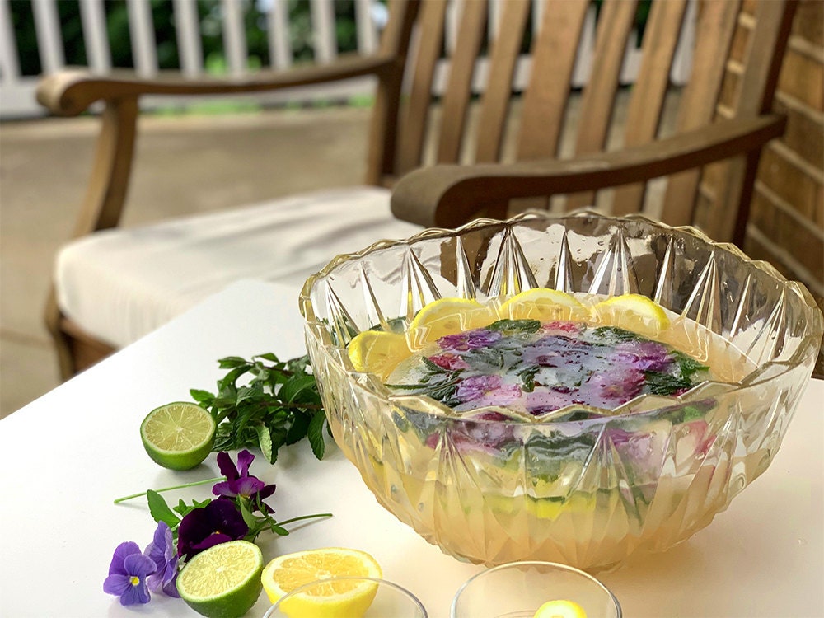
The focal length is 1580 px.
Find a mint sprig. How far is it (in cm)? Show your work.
Pixel: (265, 405)
Edge pixels: (191, 395), (323, 412)
Size in pixels = sqrt((323 - 191)**2 + (412 - 395)**2) = 133 px
Real size ~ 9.0 cm
Distance = focal length * real size / size in pixels = 1580 * 9.0 / 133 = 106.9 cm
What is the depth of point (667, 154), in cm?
151.4
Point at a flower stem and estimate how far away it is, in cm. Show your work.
Pixel: (172, 488)
Edge pixels: (114, 500), (225, 477)
Size in pixels = sqrt((225 - 114)**2 + (500 - 477)**2) = 113 px
Real size ~ 7.4 cm
Distance = focal length * real size / size in pixels = 1580 * 7.4 / 113 = 103.5 cm
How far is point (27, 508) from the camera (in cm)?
101.3
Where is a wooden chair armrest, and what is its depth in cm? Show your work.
Pixel: (569, 174)
Edge pixels: (391, 207), (784, 128)
Size in pixels = sqrt((784 - 391)**2 + (207 - 128)**2) = 401 px
Real size ~ 37.2 cm
Distance = focal length * real size / size in pixels = 1580 * 37.2 / 401 = 146.6 cm
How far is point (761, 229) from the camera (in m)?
2.133
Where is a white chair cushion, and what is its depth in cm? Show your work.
Pixel: (211, 256)
Edge pixels: (58, 298), (419, 227)
Size in pixels = sqrt((419 - 58)**2 + (298 - 227)**2) = 368 px
Real size ~ 40.6 cm
Distance = focal length * real size / size in pixels = 1580 * 40.6 / 368 = 174.3 cm
